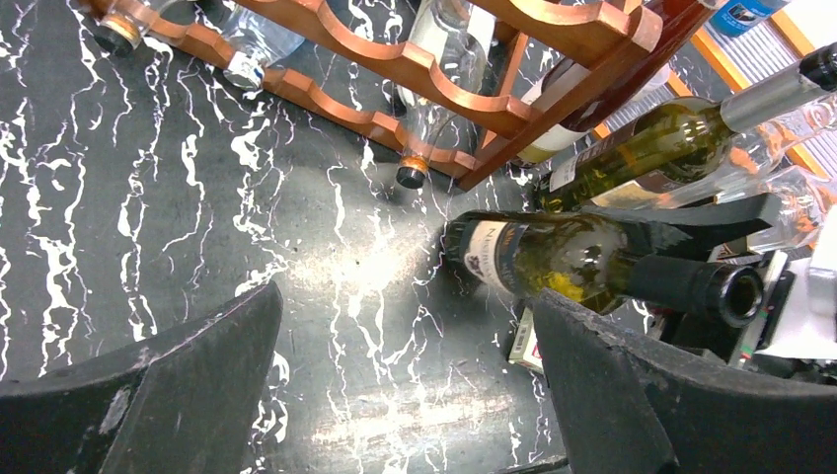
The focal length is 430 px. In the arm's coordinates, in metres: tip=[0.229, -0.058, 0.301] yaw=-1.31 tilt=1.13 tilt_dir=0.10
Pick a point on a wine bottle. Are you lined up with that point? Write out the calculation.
Wine bottle: pixel (666, 148)
Where the gripper would land if lowered straight down: (318, 322)
Offset right in the image ≈ 0.258 m
Offset up in the image ≈ 0.135 m
Image right, in the arm's axes = (cos(yaw), sin(yaw)) = (cos(-1.31), sin(-1.31)) = (0.258, -0.966)
Image up, in the arm's axes = (-sin(yaw), cos(yaw)) = (0.966, 0.258)
Move = offset right * image right + offset up * image up = 0.258 * (0.258, -0.966) + 0.135 * (0.966, 0.258) = (0.197, -0.214) m
Target = tip + move = (0.229, -0.058) + (0.197, -0.214) = (0.426, -0.272) m
Distance to move = sqrt(0.197^2 + (-0.214)^2) = 0.291 m
Lined up (within 0.02 m)? 0.291 >= 0.02, so no
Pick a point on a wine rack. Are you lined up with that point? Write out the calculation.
Wine rack: pixel (605, 34)
Where the gripper would land if lowered straight down: (318, 322)
Offset right in the image ≈ 0.135 m
Offset up in the image ≈ 0.161 m
Image right, in the arm's axes = (cos(yaw), sin(yaw)) = (cos(-1.31), sin(-1.31)) = (0.258, -0.966)
Image up, in the arm's axes = (-sin(yaw), cos(yaw)) = (0.966, 0.258)
Move = offset right * image right + offset up * image up = 0.135 * (0.258, -0.966) + 0.161 * (0.966, 0.258) = (0.190, -0.089) m
Target = tip + move = (0.229, -0.058) + (0.190, -0.089) = (0.419, -0.147) m
Distance to move = sqrt(0.190^2 + (-0.089)^2) = 0.210 m
Lined up (within 0.02 m)? 0.210 >= 0.02, so no
